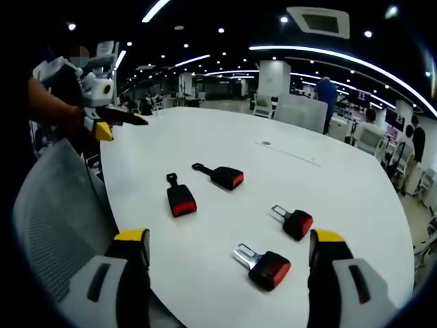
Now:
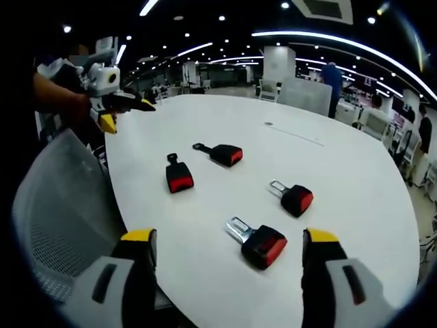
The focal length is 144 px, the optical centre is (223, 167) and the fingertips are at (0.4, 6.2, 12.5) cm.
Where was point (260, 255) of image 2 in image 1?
[267, 279]
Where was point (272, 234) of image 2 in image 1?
[278, 259]
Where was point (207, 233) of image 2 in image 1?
[214, 259]
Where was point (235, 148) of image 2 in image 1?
[237, 171]
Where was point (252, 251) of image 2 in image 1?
[259, 276]
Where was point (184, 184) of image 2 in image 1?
[187, 208]
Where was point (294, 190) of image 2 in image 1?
[295, 215]
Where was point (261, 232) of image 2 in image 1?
[267, 258]
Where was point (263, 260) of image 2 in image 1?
[270, 283]
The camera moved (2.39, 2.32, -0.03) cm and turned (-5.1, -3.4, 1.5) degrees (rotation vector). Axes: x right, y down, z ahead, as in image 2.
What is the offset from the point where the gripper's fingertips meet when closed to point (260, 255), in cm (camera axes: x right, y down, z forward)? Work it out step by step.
Match in image 1: (267, 279)
Lens distortion: too large to triangulate
Estimated depth ≈ 14.1 cm
Right of the camera ≈ 4.3 cm
Down from the camera ≈ 10.1 cm
From the fingertips = (right, down, depth) − fingertips = (4.3, 10.1, 14.1) − (0.4, 6.2, 12.5) = (3.9, 3.9, 1.6) cm
Would the fingertips close on that exact spot? no
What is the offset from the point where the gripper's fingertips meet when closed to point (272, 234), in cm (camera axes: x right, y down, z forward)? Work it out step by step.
Match in image 1: (278, 259)
Lens distortion: too large to triangulate
Estimated depth ≈ 16.2 cm
Right of the camera ≈ 6.2 cm
Down from the camera ≈ 8.4 cm
From the fingertips = (right, down, depth) − fingertips = (6.2, 8.4, 16.2) − (0.4, 6.2, 12.5) = (5.8, 2.2, 3.7) cm
Would the fingertips close on that exact spot? no
